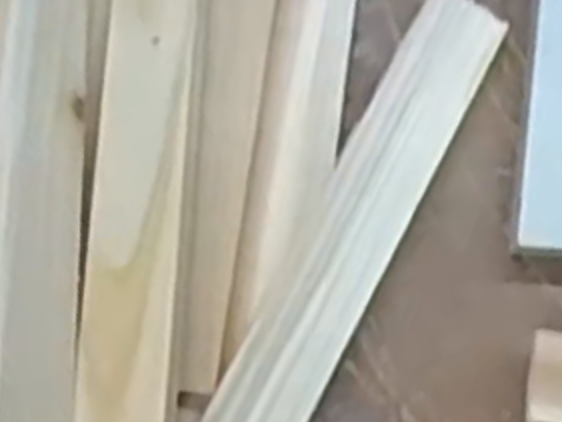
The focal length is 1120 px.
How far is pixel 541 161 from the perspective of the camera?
341mm

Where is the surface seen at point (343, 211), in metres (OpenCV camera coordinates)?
(0.019, 0.000, 0.340)

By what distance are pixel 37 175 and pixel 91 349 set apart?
0.050 meters

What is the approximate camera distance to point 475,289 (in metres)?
0.347

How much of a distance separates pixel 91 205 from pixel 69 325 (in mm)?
35

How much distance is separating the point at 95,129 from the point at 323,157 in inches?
2.80

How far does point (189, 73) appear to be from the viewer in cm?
33.2

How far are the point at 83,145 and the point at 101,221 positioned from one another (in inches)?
0.89

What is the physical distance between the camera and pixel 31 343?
30.2 cm

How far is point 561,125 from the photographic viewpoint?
1.123ft

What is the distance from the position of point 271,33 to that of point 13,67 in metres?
0.082

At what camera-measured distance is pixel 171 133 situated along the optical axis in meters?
0.325

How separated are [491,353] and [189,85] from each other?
0.123 metres

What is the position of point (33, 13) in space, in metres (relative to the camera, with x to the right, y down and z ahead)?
(-0.068, -0.055, 0.316)

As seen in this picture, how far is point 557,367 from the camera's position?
32.6 cm

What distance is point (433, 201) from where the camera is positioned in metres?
0.352

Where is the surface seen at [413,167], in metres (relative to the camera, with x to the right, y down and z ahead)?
(0.041, -0.014, 0.344)

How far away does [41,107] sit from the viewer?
12.38 inches
